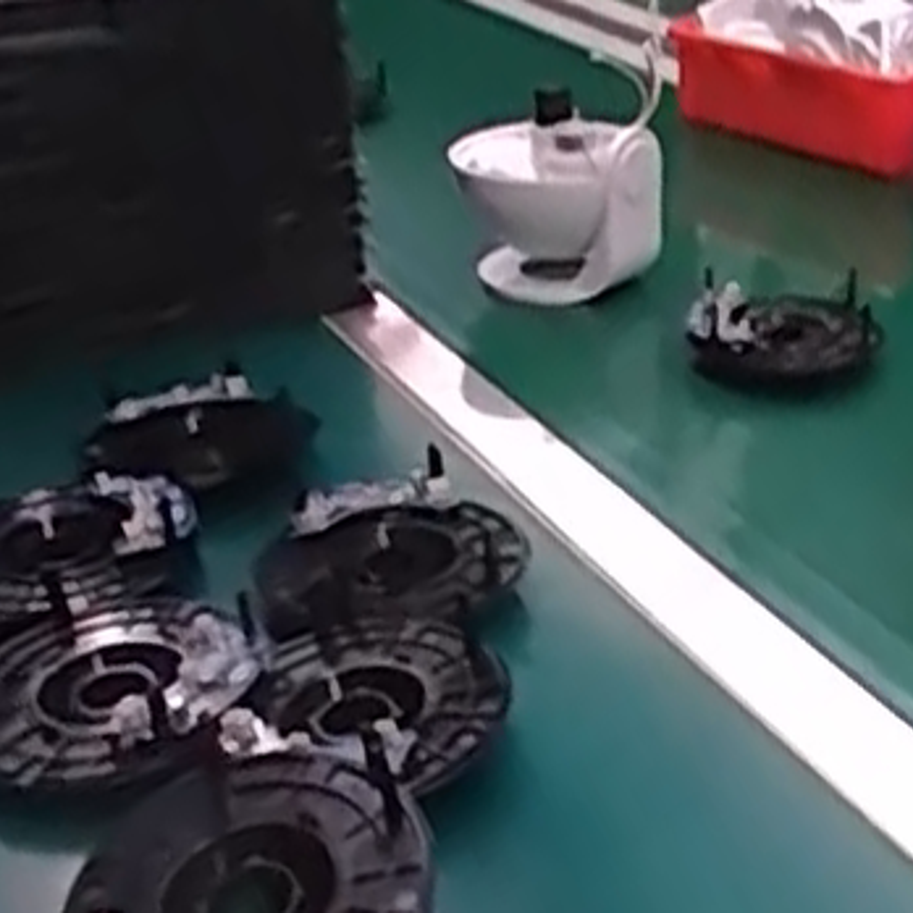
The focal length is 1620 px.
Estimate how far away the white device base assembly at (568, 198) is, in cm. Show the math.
Edges: (555, 87), (555, 306)
True size ~ 12.2 cm
Size in the image = 306 - 87 = 219 px
Distance = focal length * true size / size in the image = 1620 * 12.2 / 219 = 90.2 cm
